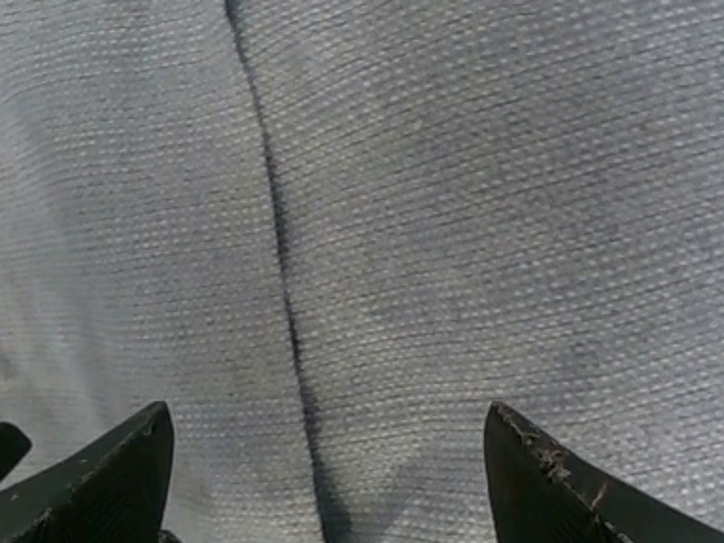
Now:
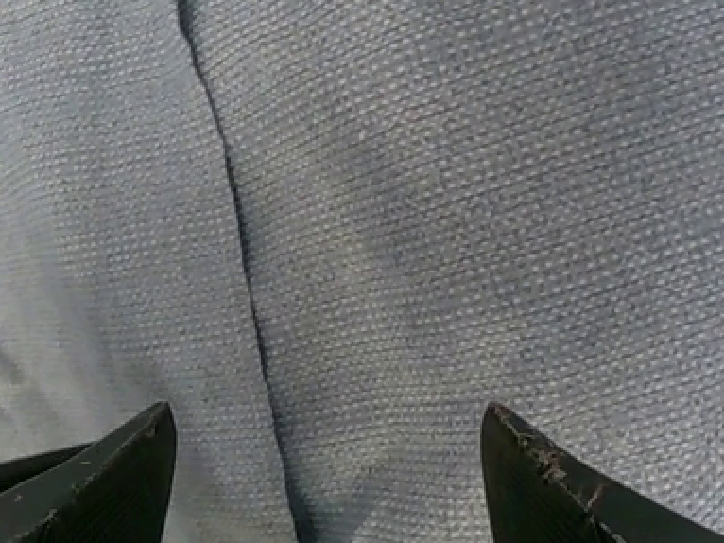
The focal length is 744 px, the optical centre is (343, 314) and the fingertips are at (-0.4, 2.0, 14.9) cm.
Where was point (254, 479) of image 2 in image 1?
[281, 476]
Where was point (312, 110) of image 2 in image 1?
[364, 99]
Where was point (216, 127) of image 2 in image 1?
[256, 115]
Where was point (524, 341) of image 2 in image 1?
[576, 335]
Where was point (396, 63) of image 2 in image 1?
[456, 54]
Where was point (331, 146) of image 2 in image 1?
[382, 136]
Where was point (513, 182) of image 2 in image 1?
[570, 177]
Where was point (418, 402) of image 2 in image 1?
[458, 398]
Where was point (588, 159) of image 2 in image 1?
[645, 157]
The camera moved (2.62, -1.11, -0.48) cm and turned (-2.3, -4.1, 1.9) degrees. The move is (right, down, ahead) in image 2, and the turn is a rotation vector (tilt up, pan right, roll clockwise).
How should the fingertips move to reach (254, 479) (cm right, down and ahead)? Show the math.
In image 1: (281, 476)
Lens distortion: small
Without the rotation = (281, 476) rotated by (2.3, 4.1, -1.9) degrees = (340, 446)
Shift in x = 340 - 254 = 86 px
Pixels from centre = 340 - 343 = -3 px
Depth = (focal length * move right - pixels from centre * move ahead) / shift = (744 * 2.62 - (-3) * (-0.48)) / 86 = (1949.28 - 1.44) / 86 = 1947.84 / 86 = 22.6 cm
Right of the camera = (x - centre x) * depth / focal length = (254 - 343) * 22.6 / 744 = -2.7 cm
Down from the camera = (y - centre y) * depth / focal length = (479 - 314) * 22.6 / 744 = 5.0 cm
From the fingertips = (right, down, depth) - fingertips = (-2.7, 5.0, 22.6) - (-0.4, 2.0, 14.9) = (-2.3, 3.0, 7.7) cm
Between the fingers? no
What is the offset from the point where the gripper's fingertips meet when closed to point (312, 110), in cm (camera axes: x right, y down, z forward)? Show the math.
In image 1: (364, 99)
Lens distortion: small
Without the rotation = (364, 99) rotated by (2.3, 4.1, -1.9) degrees = (410, 64)
Shift in x = 410 - 312 = 98 px
Pixels from centre = 410 - 343 = 67 px
Depth = (focal length * move right - pixels from centre * move ahead) / shift = (744 * 2.62 - 67 * (-0.48)) / 98 = (1949.28 - (-32.16)) / 98 = 1981.44 / 98 = 20.2 cm
Right of the camera = (x - centre x) * depth / focal length = (312 - 343) * 20.2 / 744 = -0.8 cm
Down from the camera = (y - centre y) * depth / focal length = (110 - 314) * 20.2 / 744 = -5.5 cm
From the fingertips = (right, down, depth) - fingertips = (-0.8, -5.5, 20.2) - (-0.4, 2.0, 14.9) = (-0.4, -7.5, 5.3) cm
Between the fingers? no
